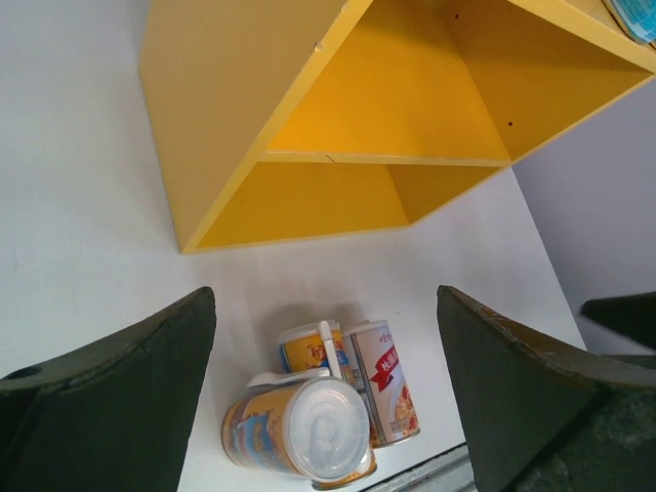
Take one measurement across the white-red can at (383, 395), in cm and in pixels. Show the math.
True span ~ 12.0 cm
Edges: (362, 323), (397, 442)
Span in the image = sqrt((397 - 362)**2 + (442 - 323)**2) = 124 px
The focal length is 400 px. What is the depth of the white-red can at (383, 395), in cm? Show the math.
Distance from the camera = focal length * true span / span in the image = 400 * 12.0 / 124 = 38.7 cm
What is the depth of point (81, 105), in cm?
41.1
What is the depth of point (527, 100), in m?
0.440
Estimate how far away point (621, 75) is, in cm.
36.7
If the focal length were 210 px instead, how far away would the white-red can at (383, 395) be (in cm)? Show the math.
Distance from the camera = focal length * true span / span in the image = 210 * 12.0 / 124 = 20.3 cm
